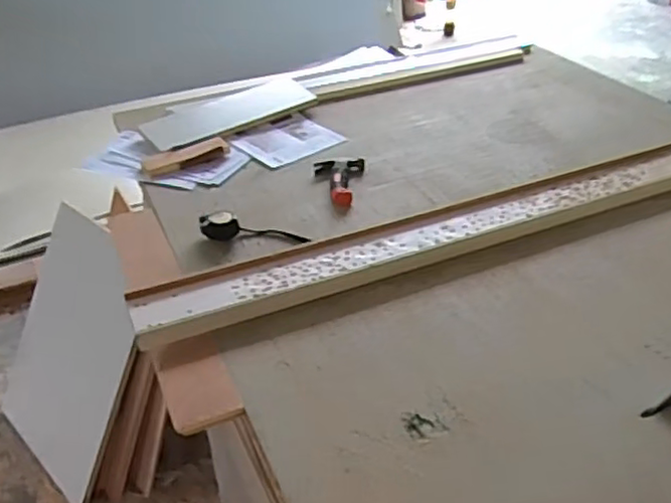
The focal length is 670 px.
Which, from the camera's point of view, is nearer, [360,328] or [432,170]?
[360,328]

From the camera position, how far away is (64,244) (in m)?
1.753

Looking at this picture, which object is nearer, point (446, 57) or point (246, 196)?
point (246, 196)

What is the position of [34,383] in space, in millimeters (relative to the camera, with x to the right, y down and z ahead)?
(-813, 358, 1821)

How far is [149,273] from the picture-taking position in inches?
42.65

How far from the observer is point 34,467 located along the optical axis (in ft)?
5.742

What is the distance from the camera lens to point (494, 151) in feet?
4.623

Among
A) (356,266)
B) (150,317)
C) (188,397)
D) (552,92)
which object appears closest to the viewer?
(188,397)

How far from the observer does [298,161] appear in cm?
138.7

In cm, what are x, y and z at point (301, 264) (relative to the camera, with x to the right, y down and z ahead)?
(-5.5, 2.0, 107.8)

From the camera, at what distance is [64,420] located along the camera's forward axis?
1755 millimetres

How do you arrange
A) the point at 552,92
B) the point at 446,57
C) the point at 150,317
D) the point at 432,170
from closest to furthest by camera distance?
the point at 150,317
the point at 432,170
the point at 552,92
the point at 446,57

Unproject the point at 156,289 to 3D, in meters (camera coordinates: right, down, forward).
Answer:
(-0.272, 0.057, 1.023)

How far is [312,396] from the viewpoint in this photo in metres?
0.867

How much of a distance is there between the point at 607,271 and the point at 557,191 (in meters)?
0.220

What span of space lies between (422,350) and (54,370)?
1225 millimetres

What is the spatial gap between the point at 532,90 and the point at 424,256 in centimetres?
74.0

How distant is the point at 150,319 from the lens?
3.174 feet

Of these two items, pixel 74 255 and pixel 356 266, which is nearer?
pixel 356 266

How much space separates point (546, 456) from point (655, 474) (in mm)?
120

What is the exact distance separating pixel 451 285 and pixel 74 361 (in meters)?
1.151

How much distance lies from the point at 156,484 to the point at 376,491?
1062 millimetres

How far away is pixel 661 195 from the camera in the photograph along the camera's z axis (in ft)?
4.047
